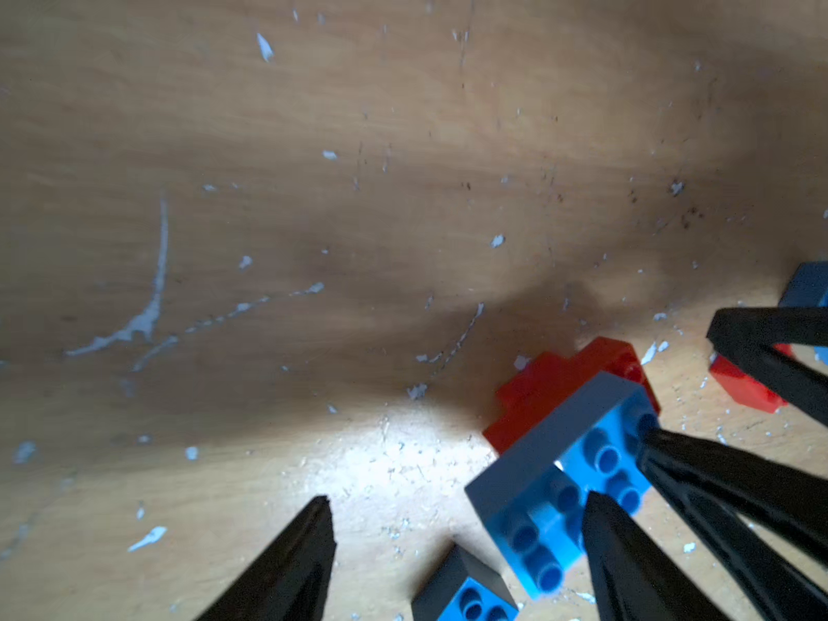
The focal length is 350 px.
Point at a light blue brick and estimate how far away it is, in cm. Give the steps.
Pixel: (526, 497)
Edges: (499, 548), (654, 412)
Size in pixels = sqrt((654 - 499)^2 + (548 - 412)^2) = 206 px
Actual size ≈ 6.7 cm
Distance from the camera = focal length * actual size / size in pixels = 350 * 6.7 / 206 = 11.4 cm
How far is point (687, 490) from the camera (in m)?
0.109
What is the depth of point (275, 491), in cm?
13.7
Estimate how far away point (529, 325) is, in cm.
16.2
